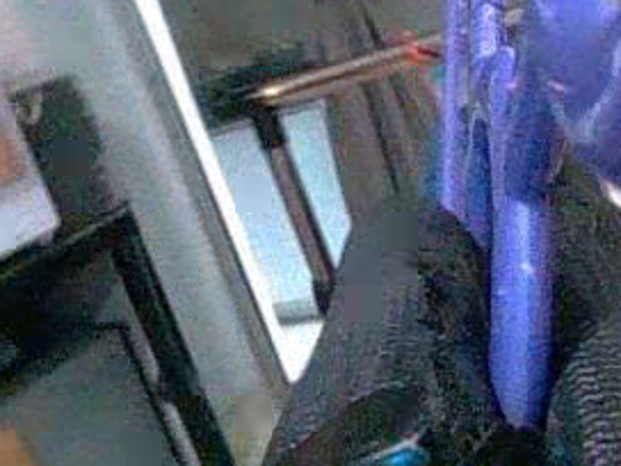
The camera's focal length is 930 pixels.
Operator: Along the viewing direction, how far away is the point at (592,453)? Give it in meters.
Robot: 0.059 m
Operator: How far apart, point to point, are the point at (393,336) and the point at (444,225)? Give it in meters.
Robot: 0.015 m
Operator: How far is the point at (414,254) from me, looking through this camera? Give it in meters.
Robot: 0.074 m
Operator: What distance separates the point at (608,416) from the camera? Give it in meters.
Robot: 0.060 m
